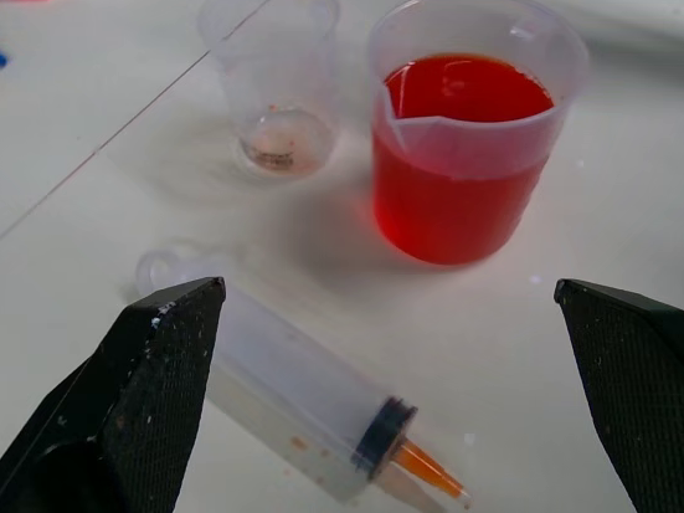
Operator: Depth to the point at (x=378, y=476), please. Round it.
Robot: 21cm
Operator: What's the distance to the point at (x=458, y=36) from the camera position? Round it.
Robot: 24cm
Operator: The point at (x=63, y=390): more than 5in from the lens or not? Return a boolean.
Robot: False
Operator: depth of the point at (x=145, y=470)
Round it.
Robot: 7cm
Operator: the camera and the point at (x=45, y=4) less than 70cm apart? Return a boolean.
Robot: True
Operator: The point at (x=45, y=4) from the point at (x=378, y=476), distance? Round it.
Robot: 48cm
